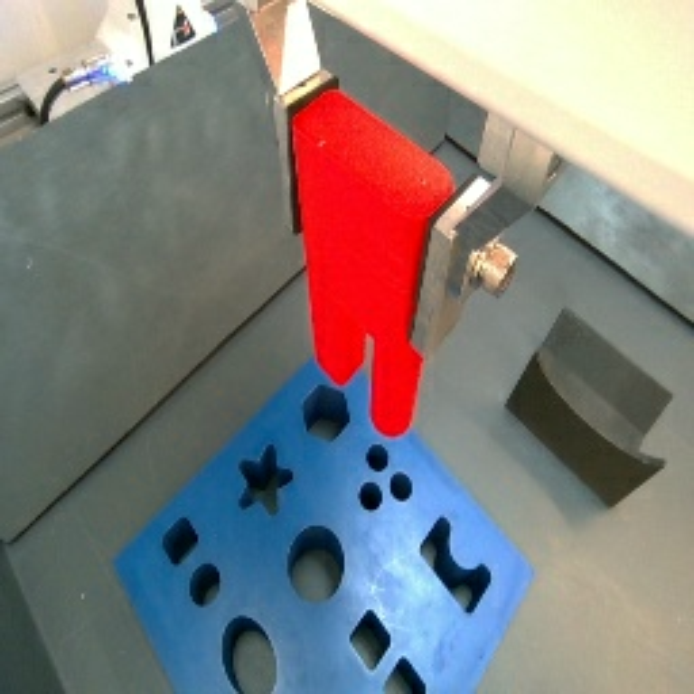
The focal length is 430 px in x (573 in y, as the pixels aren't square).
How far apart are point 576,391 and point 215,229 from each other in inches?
15.77

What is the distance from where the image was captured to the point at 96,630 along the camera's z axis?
336mm

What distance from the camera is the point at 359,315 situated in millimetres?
154

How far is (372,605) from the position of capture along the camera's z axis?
12.11 inches

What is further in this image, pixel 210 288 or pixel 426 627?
pixel 210 288

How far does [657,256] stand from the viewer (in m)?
0.527

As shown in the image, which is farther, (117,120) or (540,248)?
(540,248)

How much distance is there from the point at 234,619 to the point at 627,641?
321 mm

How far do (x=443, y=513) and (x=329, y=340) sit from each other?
206mm

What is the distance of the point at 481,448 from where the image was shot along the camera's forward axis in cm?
42.0

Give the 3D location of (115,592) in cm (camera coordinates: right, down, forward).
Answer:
(-18.6, 15.1, 34.9)

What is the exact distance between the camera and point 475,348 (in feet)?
1.549

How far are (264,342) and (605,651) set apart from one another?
0.375 m

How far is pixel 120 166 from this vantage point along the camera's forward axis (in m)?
0.385

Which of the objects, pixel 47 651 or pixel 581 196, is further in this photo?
pixel 581 196

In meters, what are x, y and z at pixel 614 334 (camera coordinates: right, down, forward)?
(0.320, -0.013, 0.489)

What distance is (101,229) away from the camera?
38.1 cm
